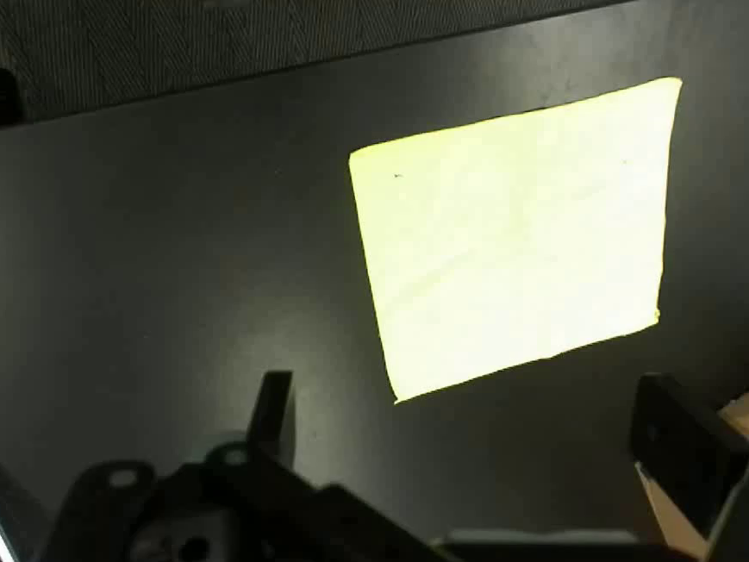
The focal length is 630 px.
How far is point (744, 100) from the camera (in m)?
0.693
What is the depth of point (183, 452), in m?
0.726
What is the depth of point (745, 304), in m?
0.851
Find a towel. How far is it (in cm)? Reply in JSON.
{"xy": [517, 243], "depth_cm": 70.7}
